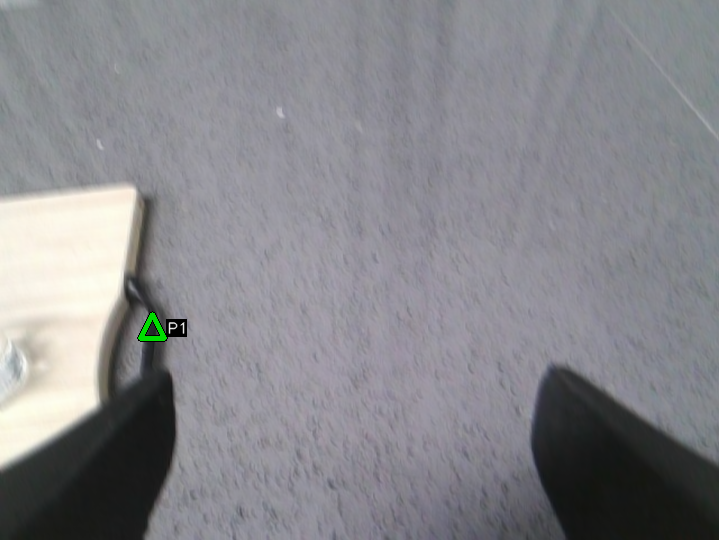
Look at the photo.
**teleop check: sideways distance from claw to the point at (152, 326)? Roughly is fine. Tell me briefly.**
My estimate is 129 millimeters to the left.

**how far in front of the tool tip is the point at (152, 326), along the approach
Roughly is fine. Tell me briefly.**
It's 210 millimeters.

